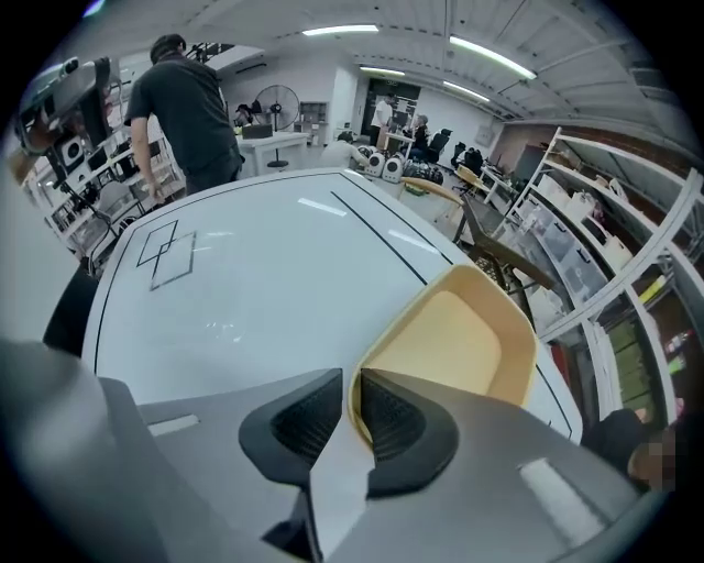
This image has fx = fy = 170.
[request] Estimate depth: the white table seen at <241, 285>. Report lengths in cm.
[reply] Approximately 17.1 centimeters
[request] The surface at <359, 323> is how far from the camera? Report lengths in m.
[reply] Approximately 0.172 meters
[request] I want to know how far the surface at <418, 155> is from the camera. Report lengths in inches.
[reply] Approximately 115.1 inches
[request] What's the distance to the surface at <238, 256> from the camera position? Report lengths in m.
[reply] Approximately 0.191 meters
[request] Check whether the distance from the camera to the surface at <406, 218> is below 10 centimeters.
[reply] No
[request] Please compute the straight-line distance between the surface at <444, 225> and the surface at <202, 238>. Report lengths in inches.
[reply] Approximately 97.9 inches
